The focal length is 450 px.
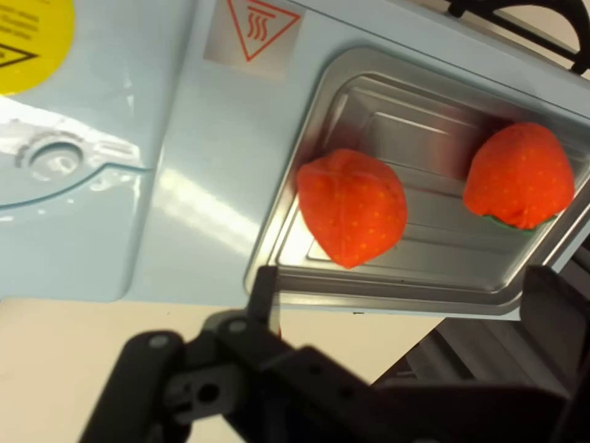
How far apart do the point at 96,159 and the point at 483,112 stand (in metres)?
0.191

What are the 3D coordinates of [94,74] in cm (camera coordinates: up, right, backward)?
(5.4, -7.3, -16.8)

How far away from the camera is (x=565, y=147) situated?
276 mm

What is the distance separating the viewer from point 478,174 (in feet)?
0.800

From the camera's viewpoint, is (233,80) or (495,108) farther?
(495,108)

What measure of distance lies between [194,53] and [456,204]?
18.1 cm

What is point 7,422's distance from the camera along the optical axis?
56.2cm

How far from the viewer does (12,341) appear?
0.491 metres

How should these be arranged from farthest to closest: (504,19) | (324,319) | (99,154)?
(324,319)
(504,19)
(99,154)

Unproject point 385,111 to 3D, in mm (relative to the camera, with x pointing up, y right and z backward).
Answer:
(54, 44, -218)

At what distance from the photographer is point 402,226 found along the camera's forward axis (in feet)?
0.704

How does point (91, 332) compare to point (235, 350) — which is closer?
point (235, 350)

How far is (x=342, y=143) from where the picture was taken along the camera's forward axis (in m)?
0.221

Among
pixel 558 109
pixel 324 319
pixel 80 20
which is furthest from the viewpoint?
pixel 324 319

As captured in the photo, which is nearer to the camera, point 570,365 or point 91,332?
point 570,365

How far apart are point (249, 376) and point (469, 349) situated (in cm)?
176.1

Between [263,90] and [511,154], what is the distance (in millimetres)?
132

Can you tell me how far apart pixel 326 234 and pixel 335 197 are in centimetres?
1.9

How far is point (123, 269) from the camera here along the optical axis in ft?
0.724

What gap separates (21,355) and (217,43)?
0.476 metres

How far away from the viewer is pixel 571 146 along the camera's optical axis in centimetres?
27.4

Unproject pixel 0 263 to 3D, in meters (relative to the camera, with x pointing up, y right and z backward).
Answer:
(-0.018, -0.127, -0.200)

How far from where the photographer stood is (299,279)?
270mm
